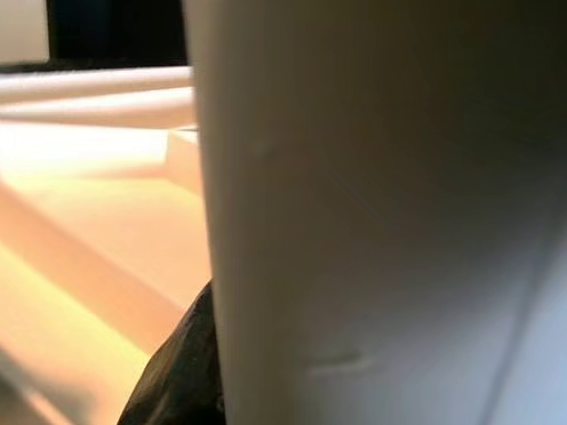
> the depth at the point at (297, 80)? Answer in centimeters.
4.8
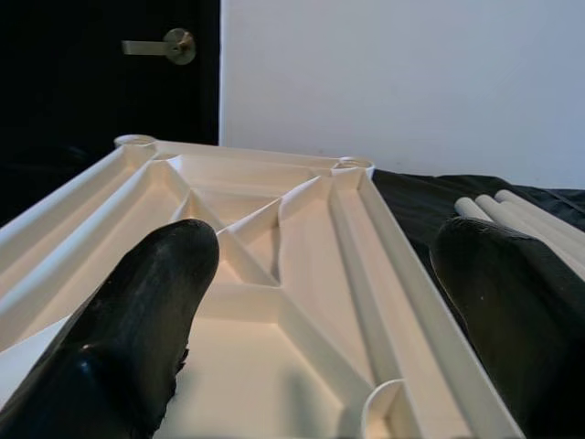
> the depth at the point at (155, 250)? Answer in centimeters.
7.4
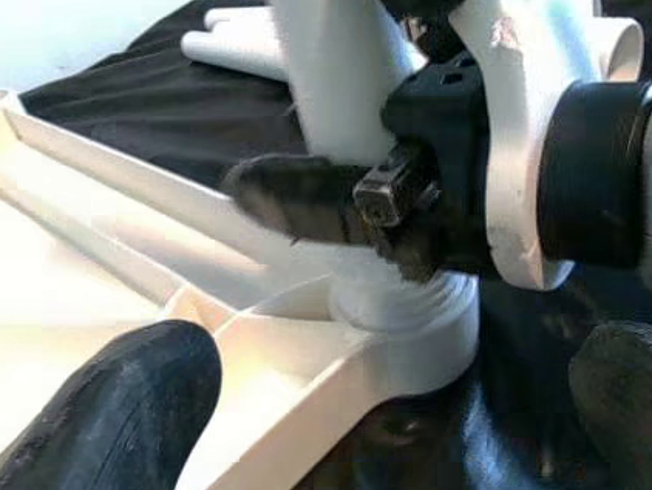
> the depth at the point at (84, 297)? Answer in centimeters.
32.6
